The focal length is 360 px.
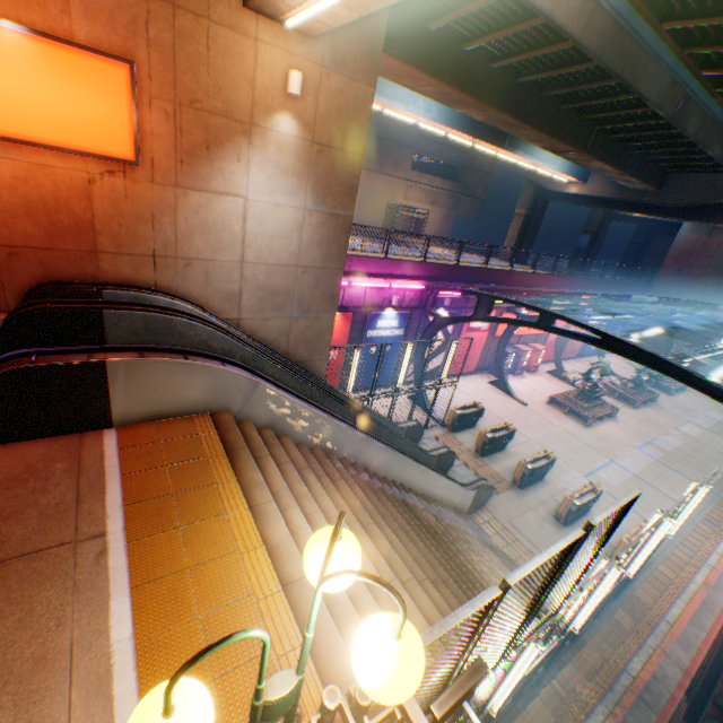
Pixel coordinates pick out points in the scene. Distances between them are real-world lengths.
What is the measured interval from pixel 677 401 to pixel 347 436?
3219 centimetres

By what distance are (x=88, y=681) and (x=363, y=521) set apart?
3.79 metres

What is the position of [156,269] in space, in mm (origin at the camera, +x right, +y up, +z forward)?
(-4648, 2087, 8195)

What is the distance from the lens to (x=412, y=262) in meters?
17.7

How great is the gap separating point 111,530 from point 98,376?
75.3 inches

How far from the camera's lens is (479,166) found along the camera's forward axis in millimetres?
43469

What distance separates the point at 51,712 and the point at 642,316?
70.2 feet

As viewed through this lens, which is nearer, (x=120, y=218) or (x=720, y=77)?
(x=120, y=218)

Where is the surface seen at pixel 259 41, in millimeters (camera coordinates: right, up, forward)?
(-2075, 6499, 7336)

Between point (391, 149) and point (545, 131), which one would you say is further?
point (391, 149)

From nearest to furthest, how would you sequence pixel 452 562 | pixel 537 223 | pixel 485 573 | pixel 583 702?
1. pixel 452 562
2. pixel 485 573
3. pixel 583 702
4. pixel 537 223

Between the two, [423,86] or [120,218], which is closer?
[120,218]

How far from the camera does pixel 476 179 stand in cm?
4406

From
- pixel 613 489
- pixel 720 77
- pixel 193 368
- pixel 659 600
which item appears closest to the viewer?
pixel 193 368

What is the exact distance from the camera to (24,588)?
3016 mm

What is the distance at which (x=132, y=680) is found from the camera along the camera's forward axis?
8.63ft

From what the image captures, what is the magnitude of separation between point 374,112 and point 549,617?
130 ft

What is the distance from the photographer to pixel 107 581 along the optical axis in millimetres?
3186

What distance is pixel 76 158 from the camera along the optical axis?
6.69 meters

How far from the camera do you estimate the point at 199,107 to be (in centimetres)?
731

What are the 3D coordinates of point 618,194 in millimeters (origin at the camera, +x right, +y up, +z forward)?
(19906, 12906, 28000)

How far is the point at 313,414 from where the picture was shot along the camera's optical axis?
22.2 feet

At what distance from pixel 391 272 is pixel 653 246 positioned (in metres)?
53.2
